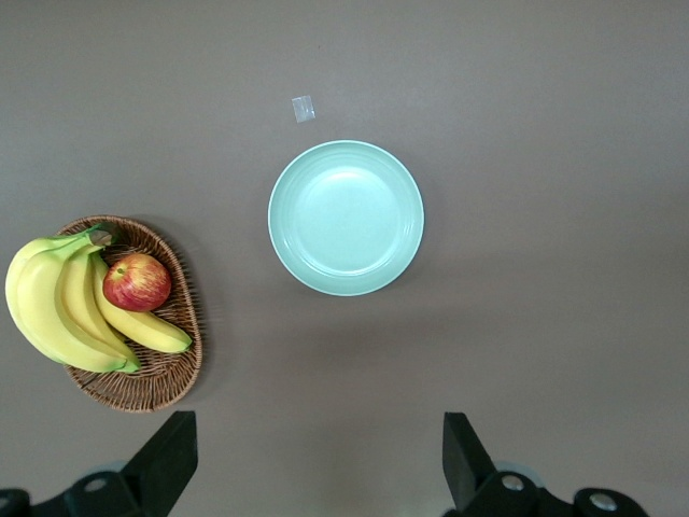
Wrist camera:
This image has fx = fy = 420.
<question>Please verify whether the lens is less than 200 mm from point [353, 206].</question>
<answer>no</answer>
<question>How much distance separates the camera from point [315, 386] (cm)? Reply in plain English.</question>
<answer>The range from the camera to point [315, 386] is 59.8 cm.</answer>
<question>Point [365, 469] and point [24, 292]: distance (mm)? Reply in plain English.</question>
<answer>The distance separating point [365, 469] and point [24, 292] is roughly 501 mm.</answer>
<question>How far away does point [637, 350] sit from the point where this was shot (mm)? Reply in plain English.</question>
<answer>Along the camera's viewing axis, point [637, 350] is 565 mm out.</answer>
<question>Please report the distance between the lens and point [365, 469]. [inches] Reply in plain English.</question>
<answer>Relative to the camera, point [365, 469] sits at a depth of 24.4 in.</answer>
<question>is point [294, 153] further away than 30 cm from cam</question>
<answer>yes</answer>
